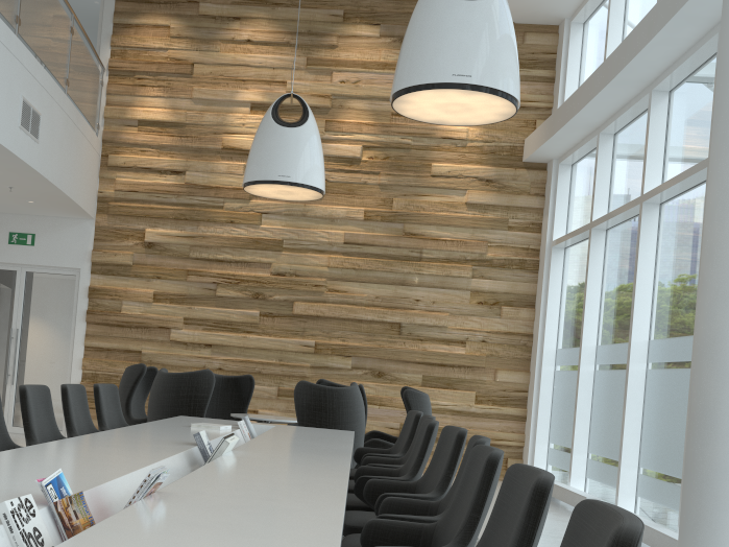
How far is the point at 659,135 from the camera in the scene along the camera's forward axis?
9299mm

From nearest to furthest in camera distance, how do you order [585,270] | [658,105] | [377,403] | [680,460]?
[680,460] < [658,105] < [585,270] < [377,403]

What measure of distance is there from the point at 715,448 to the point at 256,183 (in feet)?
18.8

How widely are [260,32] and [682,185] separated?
681cm

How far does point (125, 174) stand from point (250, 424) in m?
6.73

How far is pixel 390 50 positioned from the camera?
13011 millimetres

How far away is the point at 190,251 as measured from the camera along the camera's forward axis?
42.0ft

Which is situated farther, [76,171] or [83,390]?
[76,171]

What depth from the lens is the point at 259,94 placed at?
12980 mm

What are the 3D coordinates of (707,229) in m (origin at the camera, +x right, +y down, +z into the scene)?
(1.95, -0.24, 5.45)

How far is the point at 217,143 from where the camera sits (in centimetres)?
1295

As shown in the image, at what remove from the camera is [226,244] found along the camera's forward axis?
502 inches

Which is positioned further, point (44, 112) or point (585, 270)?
point (585, 270)

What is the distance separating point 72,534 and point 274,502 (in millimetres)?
731

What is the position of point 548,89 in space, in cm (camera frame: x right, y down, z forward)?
(245, -245, 1290)

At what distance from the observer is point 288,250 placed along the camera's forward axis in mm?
12765

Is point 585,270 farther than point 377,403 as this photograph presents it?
No

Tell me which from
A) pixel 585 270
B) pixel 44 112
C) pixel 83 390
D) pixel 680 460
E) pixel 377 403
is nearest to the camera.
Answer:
pixel 83 390

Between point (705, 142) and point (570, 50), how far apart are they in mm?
4691

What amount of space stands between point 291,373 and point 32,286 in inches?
155

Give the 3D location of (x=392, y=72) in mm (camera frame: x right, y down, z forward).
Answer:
(370, -2709, 12957)

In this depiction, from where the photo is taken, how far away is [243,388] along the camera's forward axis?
11.0 m

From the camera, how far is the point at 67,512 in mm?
2626
